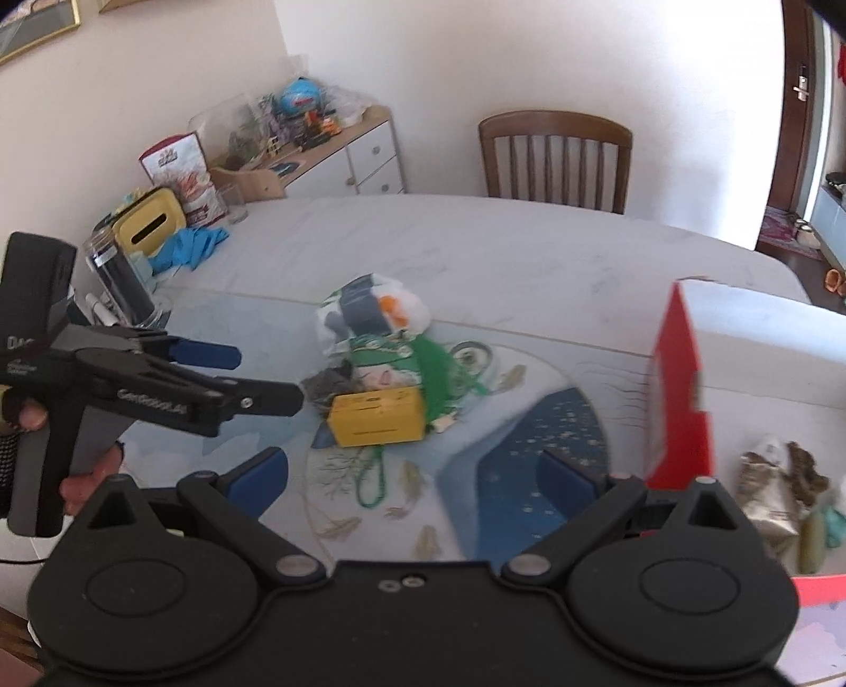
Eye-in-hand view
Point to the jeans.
not found
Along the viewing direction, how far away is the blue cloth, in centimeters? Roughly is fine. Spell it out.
sixty-five centimetres
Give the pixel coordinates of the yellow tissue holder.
x=151, y=228
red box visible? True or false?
true
